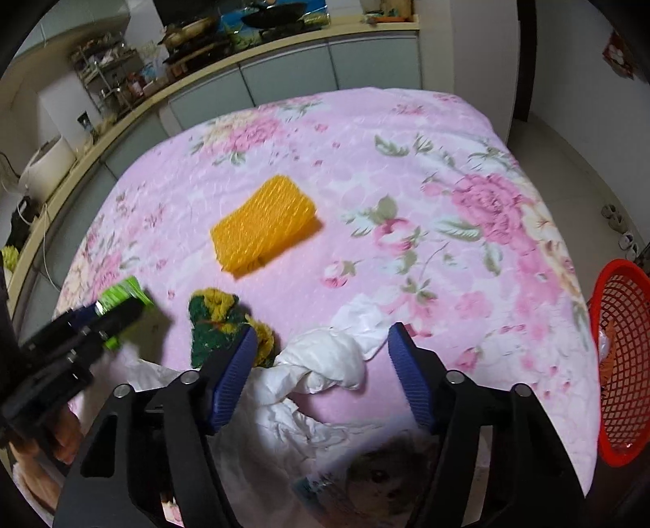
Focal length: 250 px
Input: Which sits closer to the camera, pixel (473, 203) or pixel (287, 113), in this frame?
Output: pixel (473, 203)
Input: How far is pixel (528, 299) to pixel (508, 310), in mm?
Output: 18
Input: how far away is pixel (500, 121) from pixel (172, 172)
Measure in mm.
Output: 1138
